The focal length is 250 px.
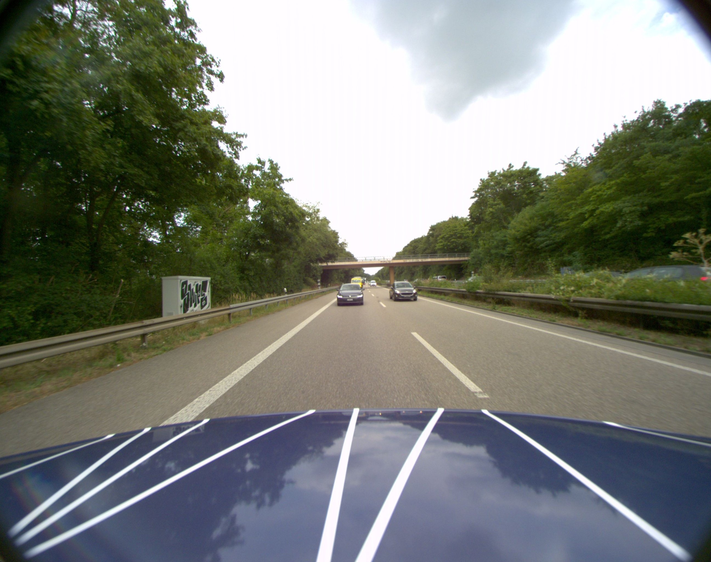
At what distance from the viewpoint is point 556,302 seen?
846cm

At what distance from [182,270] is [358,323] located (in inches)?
374

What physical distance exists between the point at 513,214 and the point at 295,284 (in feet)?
139

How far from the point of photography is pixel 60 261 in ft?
22.1

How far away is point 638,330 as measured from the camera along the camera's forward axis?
21.2 feet

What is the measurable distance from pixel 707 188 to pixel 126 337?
31.2 m

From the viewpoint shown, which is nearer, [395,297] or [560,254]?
[395,297]

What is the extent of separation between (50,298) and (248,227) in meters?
11.5

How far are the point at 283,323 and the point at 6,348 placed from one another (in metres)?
6.99

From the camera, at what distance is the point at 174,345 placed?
6.85 m

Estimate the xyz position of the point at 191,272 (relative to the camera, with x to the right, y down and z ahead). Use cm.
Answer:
(-874, -57, 1323)

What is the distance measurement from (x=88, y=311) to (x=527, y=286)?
54.0ft

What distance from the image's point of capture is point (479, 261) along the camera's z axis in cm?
5064

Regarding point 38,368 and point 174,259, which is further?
point 174,259

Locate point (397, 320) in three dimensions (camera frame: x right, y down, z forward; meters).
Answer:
(1.67, 1.49, 10.23)

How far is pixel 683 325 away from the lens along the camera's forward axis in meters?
5.14

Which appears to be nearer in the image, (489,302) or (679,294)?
(679,294)

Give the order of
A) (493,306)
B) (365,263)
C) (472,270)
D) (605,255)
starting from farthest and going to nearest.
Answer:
(365,263)
(472,270)
(605,255)
(493,306)

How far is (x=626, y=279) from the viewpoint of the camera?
7758mm

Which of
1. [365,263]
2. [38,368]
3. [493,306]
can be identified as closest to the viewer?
[38,368]

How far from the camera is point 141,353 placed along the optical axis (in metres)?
5.76

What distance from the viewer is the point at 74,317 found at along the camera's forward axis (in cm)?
707

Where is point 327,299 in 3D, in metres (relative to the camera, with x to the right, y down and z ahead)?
(-2.74, 1.50, 23.30)
